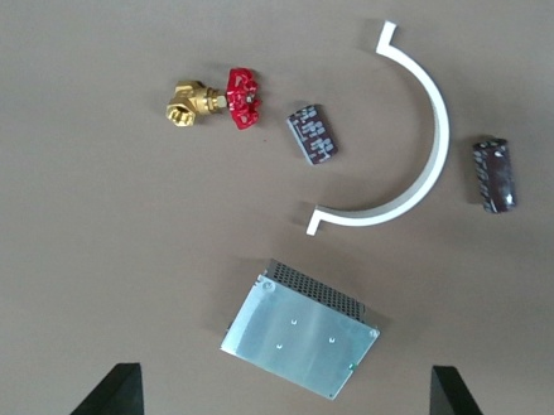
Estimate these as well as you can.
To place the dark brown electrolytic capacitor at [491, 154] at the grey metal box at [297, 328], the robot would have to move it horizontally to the left in the image.
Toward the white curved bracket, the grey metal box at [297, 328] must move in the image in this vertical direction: up.
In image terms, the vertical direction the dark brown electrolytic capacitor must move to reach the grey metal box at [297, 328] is down.
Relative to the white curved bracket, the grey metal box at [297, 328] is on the left in the image.
